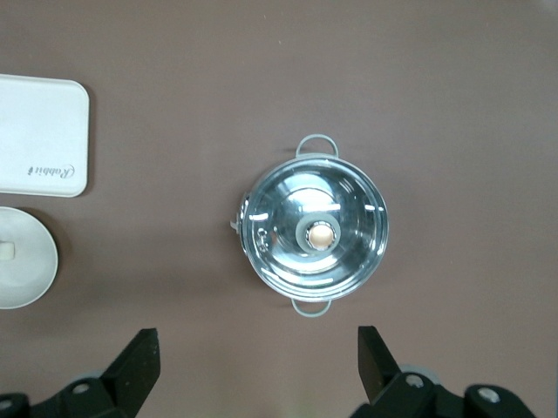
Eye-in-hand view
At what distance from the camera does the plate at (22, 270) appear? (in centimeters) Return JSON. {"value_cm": 66.0}
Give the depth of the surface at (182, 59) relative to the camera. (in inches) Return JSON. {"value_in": 25.4}
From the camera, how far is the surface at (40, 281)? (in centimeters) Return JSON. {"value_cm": 65.8}
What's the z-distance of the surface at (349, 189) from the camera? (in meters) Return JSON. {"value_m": 0.589}
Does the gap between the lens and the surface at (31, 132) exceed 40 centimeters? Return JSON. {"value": true}
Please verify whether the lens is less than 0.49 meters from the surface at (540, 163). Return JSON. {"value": false}
